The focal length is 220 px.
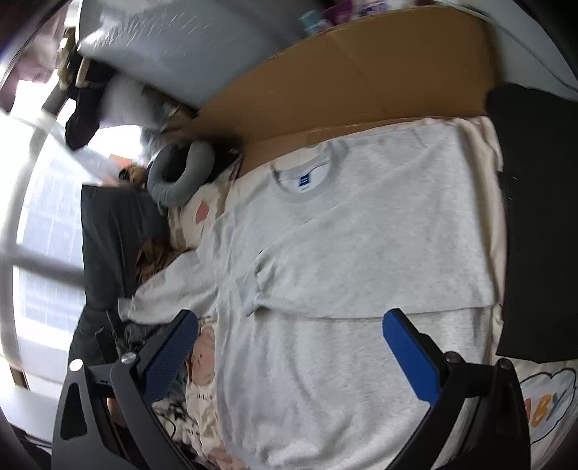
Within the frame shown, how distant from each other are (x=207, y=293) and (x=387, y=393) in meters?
0.489

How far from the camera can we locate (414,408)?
0.197m

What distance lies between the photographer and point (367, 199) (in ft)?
1.108

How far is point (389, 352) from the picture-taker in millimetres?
254

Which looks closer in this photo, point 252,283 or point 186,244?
point 252,283

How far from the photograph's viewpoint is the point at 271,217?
1.612ft

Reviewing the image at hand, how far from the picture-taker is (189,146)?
28.76 inches

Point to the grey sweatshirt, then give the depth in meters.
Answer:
(361, 253), 0.323 meters

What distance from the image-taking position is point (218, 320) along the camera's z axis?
0.505 metres

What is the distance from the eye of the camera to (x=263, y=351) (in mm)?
401

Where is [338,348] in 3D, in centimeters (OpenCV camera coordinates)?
(7.4, 15.9, 30.6)

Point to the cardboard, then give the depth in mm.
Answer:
[343, 80], 316 mm

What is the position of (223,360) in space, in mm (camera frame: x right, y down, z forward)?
(-161, 284, 469)

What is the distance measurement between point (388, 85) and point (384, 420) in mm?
527

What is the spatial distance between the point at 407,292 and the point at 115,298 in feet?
3.264

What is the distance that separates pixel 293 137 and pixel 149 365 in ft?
2.018

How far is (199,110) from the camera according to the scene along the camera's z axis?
1.918 ft

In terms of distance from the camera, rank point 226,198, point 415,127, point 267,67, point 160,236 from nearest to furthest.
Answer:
point 415,127, point 267,67, point 226,198, point 160,236

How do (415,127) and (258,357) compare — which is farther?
(258,357)
